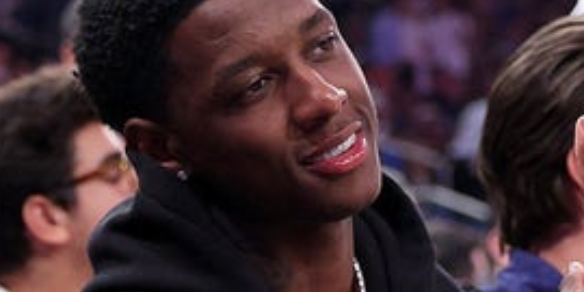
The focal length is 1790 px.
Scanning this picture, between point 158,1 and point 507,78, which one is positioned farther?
point 507,78

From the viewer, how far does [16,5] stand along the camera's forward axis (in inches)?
456

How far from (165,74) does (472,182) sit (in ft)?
26.1

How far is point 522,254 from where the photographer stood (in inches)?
97.4

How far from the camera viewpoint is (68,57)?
12.6 ft

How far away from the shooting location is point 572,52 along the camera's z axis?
2.48 metres

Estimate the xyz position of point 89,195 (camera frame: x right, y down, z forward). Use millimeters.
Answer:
(-331, 81, 2931)

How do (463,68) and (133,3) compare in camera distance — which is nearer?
(133,3)

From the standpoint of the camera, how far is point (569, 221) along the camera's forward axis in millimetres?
2473

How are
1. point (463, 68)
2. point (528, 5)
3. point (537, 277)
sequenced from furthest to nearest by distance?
point (528, 5) → point (463, 68) → point (537, 277)

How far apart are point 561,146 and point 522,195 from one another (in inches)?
3.8

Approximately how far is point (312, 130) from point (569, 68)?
714 mm

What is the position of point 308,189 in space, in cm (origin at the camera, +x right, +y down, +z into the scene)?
(2, 4, 186)

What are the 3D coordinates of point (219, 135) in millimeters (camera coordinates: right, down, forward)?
(-76, -11, 1876)

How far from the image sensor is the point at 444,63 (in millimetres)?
14019

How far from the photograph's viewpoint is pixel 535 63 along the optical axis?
97.3 inches

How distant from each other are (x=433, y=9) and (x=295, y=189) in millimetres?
12967

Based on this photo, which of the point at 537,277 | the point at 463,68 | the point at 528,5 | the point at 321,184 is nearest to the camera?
the point at 321,184

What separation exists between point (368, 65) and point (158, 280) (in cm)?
1217

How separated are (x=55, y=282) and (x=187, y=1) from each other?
115 cm

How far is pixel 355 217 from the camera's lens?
208 centimetres

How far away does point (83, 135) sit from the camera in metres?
2.96
